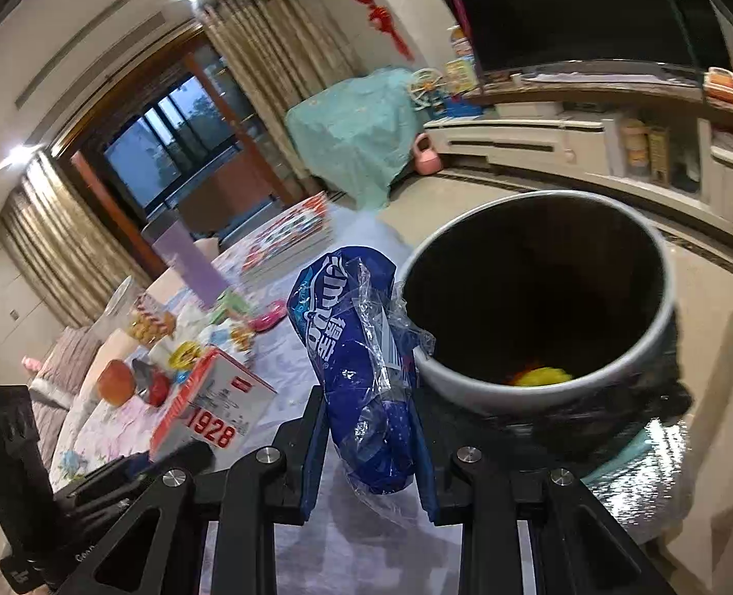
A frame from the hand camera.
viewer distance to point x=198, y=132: 3.1 metres
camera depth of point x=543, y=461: 0.1 metres
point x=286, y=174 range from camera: 2.6 metres
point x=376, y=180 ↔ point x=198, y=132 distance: 2.9 metres
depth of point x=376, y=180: 1.8 metres
